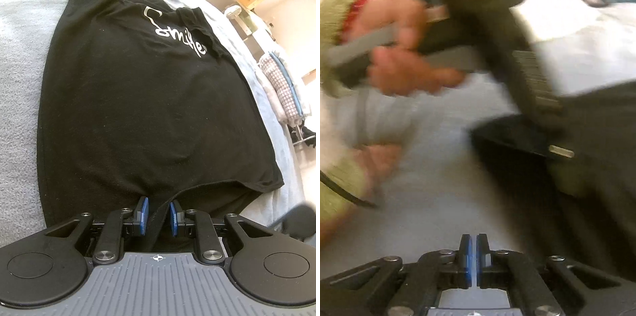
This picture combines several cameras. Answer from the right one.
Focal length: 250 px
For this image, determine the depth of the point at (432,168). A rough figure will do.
24 cm
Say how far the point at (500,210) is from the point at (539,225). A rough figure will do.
3 cm
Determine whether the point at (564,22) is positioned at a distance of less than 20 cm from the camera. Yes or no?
no
